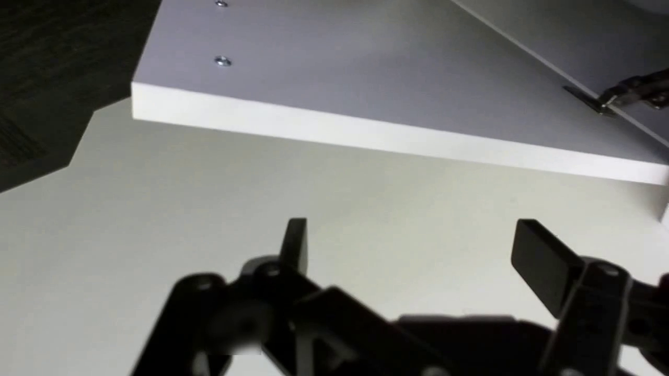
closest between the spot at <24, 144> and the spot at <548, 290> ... the spot at <548, 290>
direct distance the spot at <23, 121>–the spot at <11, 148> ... 9.8 centimetres
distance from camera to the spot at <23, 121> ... 100.4 centimetres
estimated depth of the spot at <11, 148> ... 104.2 centimetres
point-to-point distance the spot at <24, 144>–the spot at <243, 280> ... 124.5 centimetres
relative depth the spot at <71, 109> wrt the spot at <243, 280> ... 89.0 centimetres
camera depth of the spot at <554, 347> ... 7.6 centimetres
